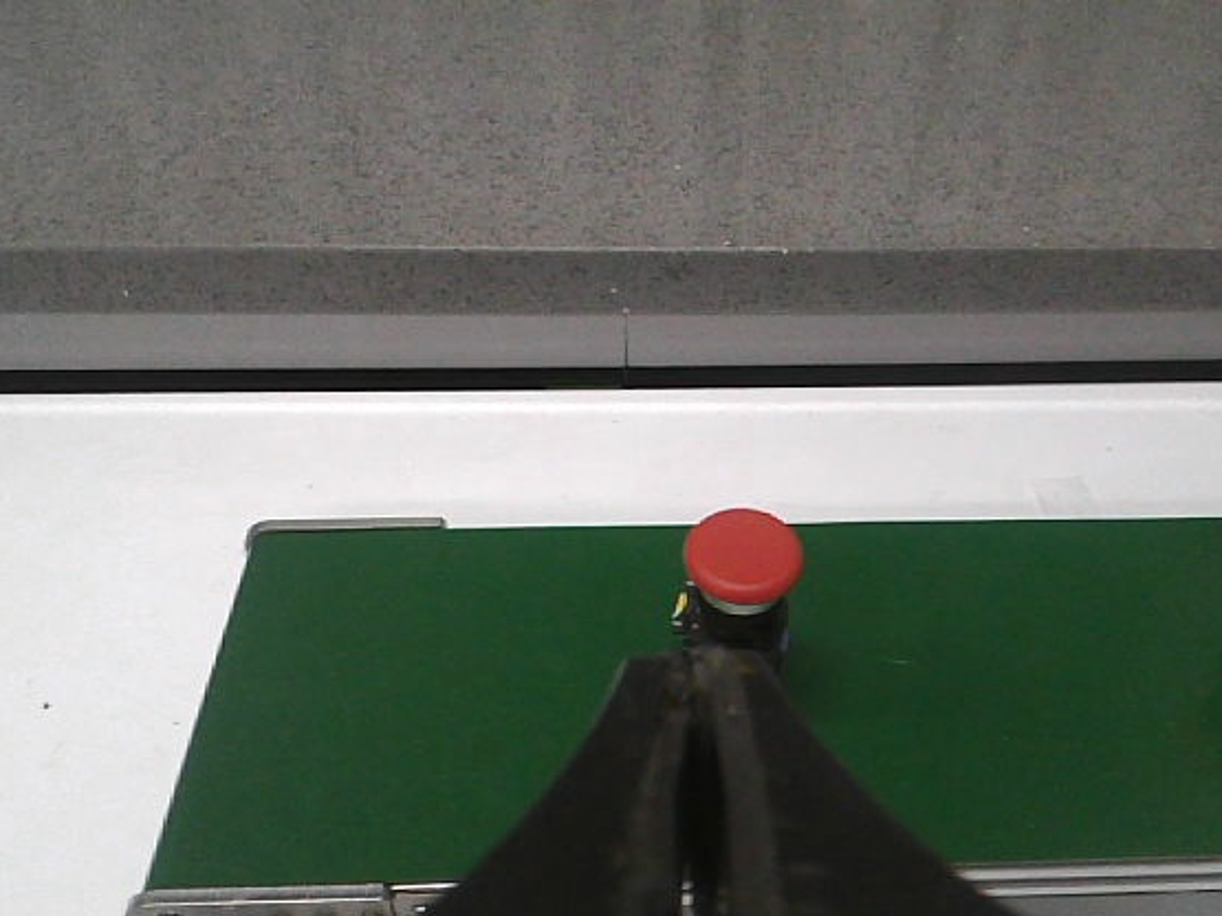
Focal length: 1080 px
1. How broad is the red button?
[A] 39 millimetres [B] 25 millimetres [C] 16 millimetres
[A] 39 millimetres
